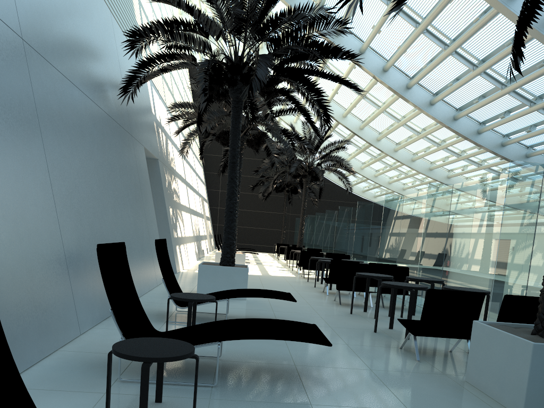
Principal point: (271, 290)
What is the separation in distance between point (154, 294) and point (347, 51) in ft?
19.9

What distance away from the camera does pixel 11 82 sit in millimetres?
4558

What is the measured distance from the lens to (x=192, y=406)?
354cm

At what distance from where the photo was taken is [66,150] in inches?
229

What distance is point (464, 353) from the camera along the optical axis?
616 cm

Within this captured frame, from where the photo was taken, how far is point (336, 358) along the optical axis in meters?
5.33

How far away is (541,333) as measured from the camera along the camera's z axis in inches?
171

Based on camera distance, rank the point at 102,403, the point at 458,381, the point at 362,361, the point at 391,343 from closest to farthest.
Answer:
the point at 102,403
the point at 458,381
the point at 362,361
the point at 391,343

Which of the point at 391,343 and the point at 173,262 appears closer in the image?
the point at 391,343

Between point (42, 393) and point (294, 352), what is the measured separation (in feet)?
9.09

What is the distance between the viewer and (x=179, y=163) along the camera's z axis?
18.5 metres

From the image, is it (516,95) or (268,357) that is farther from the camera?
(516,95)

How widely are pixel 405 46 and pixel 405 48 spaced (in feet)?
0.33

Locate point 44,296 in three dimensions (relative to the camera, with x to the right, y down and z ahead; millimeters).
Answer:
(-2260, 59, 4599)

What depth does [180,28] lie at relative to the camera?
27.0ft

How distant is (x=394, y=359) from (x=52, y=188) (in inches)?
173

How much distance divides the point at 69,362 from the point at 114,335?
1193 millimetres

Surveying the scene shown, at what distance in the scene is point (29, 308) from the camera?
425cm

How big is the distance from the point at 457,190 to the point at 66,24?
726cm

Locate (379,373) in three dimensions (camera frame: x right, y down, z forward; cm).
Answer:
(113, 87, 485)

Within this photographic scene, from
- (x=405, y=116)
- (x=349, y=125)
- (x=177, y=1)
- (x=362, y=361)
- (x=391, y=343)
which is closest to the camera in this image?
(x=362, y=361)

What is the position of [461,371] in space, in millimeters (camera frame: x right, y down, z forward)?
(2137, 913, 5226)

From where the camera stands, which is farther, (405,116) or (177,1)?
(405,116)
